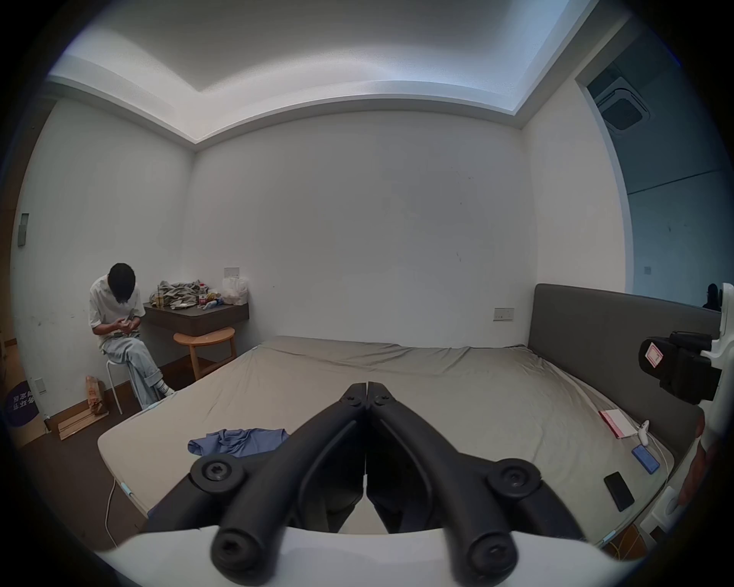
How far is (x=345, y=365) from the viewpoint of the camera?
1.168m

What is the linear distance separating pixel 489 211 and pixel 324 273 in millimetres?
1301

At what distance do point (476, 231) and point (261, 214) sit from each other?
1.648 m

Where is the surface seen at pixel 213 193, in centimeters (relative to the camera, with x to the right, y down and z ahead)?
(-146.4, -95.0, 158.5)

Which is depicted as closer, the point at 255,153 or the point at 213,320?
the point at 213,320

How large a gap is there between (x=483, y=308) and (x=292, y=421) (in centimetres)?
138.8

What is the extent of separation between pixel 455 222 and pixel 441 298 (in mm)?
548

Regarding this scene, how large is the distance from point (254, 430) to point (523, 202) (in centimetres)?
211.6

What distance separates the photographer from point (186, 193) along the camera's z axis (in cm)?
161.8

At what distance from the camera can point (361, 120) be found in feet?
4.590

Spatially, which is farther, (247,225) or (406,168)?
(247,225)

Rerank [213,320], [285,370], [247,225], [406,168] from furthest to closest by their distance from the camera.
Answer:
[247,225], [406,168], [213,320], [285,370]

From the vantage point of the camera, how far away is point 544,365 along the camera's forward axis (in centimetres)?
102.0

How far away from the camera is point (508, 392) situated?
813mm

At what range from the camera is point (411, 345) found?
150.7 cm

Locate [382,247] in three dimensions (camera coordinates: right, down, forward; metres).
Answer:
(0.103, -0.319, 1.469)

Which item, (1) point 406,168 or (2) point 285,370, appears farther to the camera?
(1) point 406,168

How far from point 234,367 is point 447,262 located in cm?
148.6

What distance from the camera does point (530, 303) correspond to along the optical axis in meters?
1.382

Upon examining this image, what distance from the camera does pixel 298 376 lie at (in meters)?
0.998

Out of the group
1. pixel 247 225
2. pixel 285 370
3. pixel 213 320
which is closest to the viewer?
pixel 285 370

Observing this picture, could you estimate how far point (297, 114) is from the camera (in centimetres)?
137.2

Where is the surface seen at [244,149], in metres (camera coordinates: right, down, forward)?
(-1.144, -1.348, 1.519)
